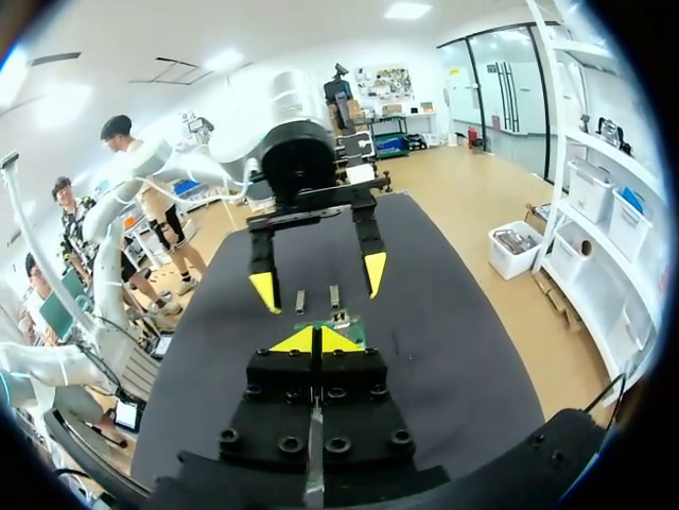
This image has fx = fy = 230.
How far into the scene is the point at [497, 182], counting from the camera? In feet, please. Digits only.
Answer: 6.5
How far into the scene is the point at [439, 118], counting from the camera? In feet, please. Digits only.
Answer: 9.8
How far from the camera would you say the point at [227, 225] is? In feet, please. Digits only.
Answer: 9.1
